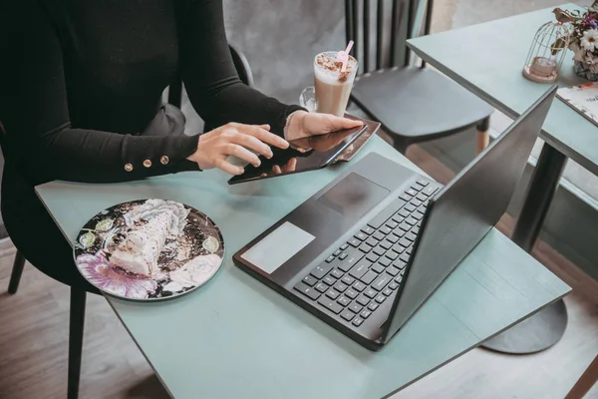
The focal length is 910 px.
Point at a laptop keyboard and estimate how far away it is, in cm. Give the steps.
Pixel: (370, 259)
Opposite edges: (327, 308), (434, 187)
Size in pixels = √((434 - 327)² + (308 - 187)²) = 162 px
Physical size ≈ 22.5 cm
Depth = focal length · physical size / size in pixels = 910 · 22.5 / 162 = 126.4 cm
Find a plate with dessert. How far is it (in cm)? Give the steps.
Pixel: (149, 250)
Opposite edges: (76, 252), (223, 246)
Size in pixels = √((223 - 76)² + (252 - 246)²) = 147 px
Physical size ≈ 20.4 cm
Depth = focal length · physical size / size in pixels = 910 · 20.4 / 147 = 126.3 cm
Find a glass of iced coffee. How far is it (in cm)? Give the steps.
Pixel: (330, 84)
Opposite edges: (319, 112), (338, 52)
Size in pixels = √((338 - 319)² + (112 - 52)²) = 63 px
Physical size ≈ 10.5 cm
Depth = focal length · physical size / size in pixels = 910 · 10.5 / 63 = 151.7 cm
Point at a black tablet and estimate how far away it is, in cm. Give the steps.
Pixel: (302, 156)
Opposite edges: (228, 183), (367, 129)
Size in pixels = √((367 - 228)² + (183 - 129)²) = 149 px
Physical size ≈ 23.0 cm
Depth = focal length · physical size / size in pixels = 910 · 23.0 / 149 = 140.5 cm
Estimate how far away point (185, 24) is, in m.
1.580
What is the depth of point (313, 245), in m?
1.293
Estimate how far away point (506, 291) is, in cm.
126.7
